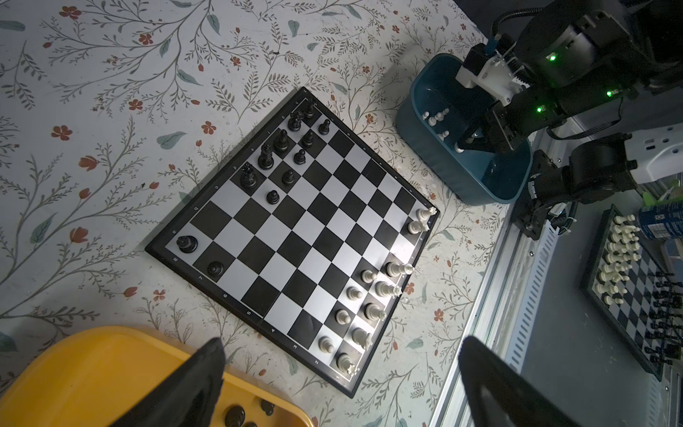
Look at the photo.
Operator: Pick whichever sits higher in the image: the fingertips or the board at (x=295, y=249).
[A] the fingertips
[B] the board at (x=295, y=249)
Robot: B
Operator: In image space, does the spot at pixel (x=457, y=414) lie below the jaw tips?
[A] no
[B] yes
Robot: B
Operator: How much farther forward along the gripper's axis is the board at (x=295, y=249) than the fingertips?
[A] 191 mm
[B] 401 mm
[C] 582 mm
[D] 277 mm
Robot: A
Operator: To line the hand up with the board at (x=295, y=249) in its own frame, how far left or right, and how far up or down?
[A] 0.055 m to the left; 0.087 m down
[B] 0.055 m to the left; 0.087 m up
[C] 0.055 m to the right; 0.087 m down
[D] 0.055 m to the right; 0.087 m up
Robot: A
